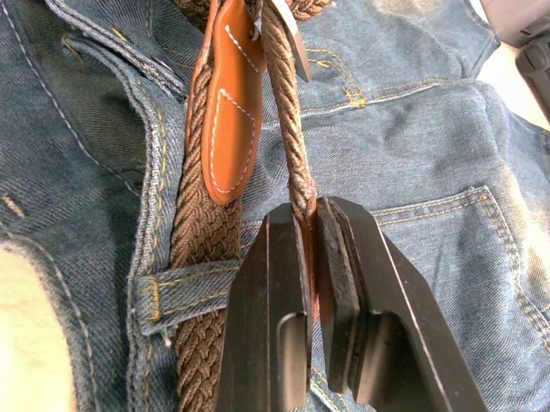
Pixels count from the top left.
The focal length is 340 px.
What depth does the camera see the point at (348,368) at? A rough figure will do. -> 7 cm
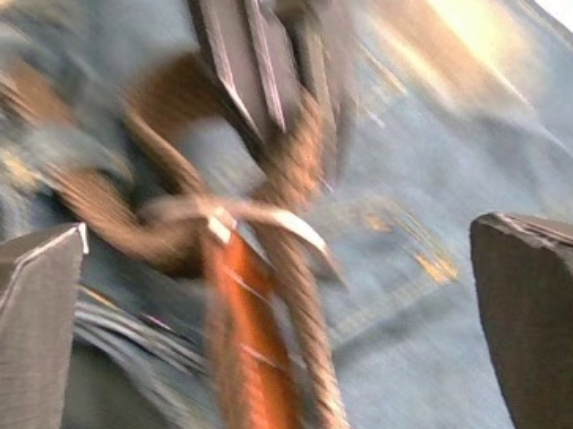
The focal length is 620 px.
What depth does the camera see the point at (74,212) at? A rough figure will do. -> 15 cm
